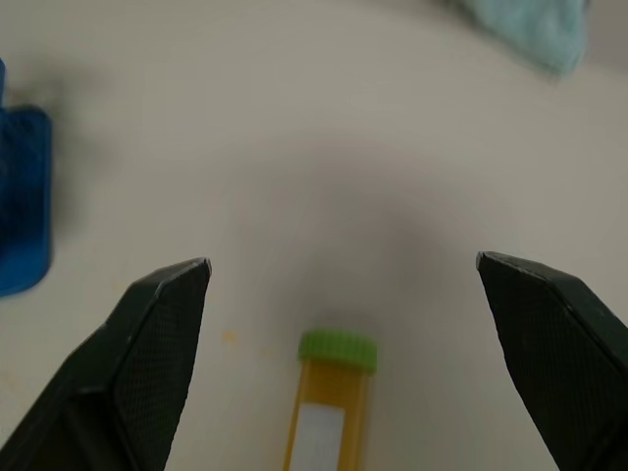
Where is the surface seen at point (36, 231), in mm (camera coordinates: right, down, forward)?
(-146, -2, 205)

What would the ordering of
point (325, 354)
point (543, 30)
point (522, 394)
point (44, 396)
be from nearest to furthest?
point (44, 396) < point (522, 394) < point (325, 354) < point (543, 30)

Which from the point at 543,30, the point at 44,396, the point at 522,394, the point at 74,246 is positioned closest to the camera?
the point at 44,396

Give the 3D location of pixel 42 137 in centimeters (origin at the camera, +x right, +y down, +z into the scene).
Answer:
(-16.6, -6.0, 23.7)

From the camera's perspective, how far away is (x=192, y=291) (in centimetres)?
8.9

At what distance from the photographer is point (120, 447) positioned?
2.30 inches

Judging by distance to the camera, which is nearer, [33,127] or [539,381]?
[539,381]

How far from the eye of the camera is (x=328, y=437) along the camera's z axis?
0.492 feet

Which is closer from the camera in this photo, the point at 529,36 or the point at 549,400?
the point at 549,400

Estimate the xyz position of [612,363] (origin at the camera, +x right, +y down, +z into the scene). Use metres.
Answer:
(0.046, 0.019, 0.058)

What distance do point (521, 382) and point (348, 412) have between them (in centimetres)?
8.7

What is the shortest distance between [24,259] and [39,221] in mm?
23

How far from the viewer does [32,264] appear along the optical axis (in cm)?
19.5

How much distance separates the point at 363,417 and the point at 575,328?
10.7cm

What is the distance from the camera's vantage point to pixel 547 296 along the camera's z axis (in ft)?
0.23

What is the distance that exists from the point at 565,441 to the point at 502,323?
27 millimetres

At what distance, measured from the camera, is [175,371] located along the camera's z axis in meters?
0.08

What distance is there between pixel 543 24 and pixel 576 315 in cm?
32.5

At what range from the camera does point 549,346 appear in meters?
0.07

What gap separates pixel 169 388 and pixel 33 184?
20.4 cm

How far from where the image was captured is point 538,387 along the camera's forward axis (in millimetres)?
74

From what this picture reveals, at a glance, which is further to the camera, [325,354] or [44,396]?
[325,354]

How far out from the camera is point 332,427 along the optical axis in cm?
15.1
